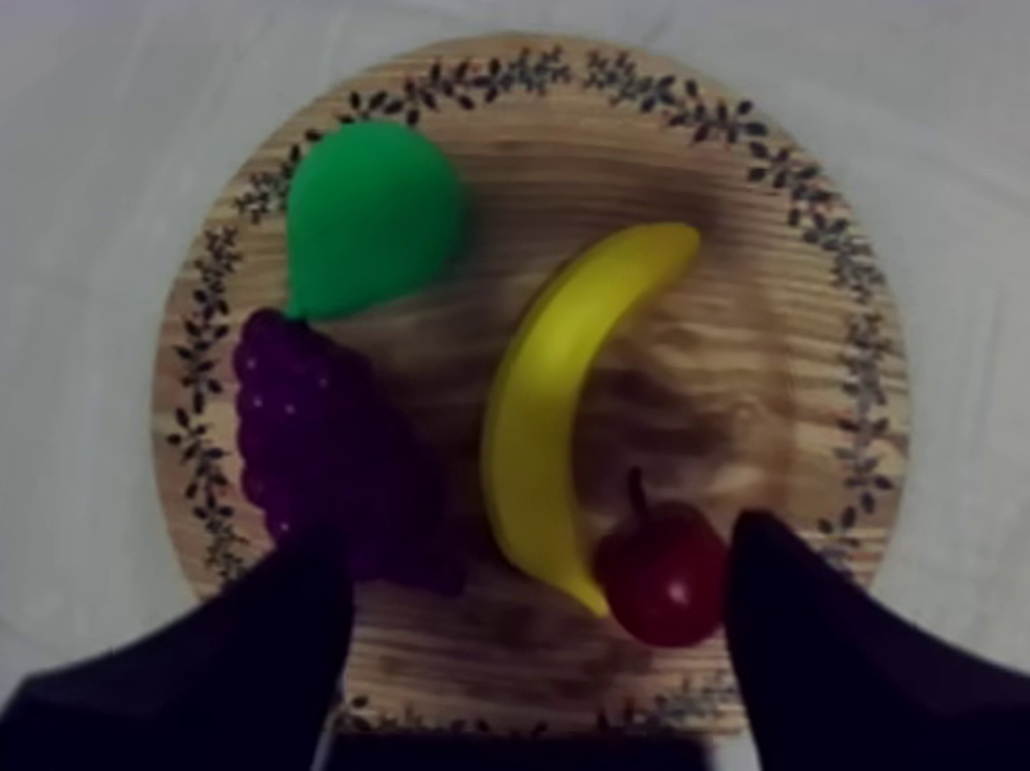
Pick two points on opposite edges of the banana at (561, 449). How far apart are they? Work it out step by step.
Real size ~ 12.6 cm
Opposite edges: (531, 573), (616, 233)
Apparent size = sqrt((616 - 531)**2 + (573 - 233)**2) = 350 px
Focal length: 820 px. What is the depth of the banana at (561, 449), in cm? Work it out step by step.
Depth = focal length * real size / apparent size = 820 * 12.6 / 350 = 29.5 cm
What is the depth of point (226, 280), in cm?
31.0
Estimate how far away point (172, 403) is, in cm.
30.9
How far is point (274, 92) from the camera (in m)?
0.318
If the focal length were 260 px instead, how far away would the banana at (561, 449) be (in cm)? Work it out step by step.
Depth = focal length * real size / apparent size = 260 * 12.6 / 350 = 9.4 cm
